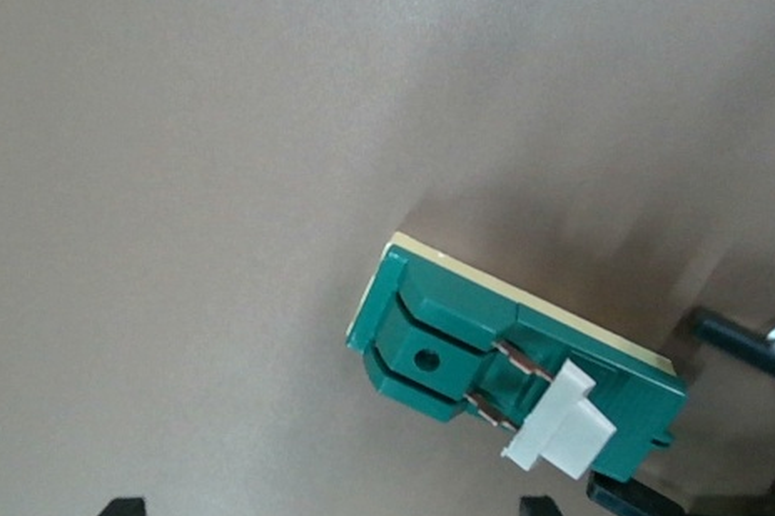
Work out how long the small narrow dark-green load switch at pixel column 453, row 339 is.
12.0cm
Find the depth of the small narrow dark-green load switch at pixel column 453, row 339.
21.6cm
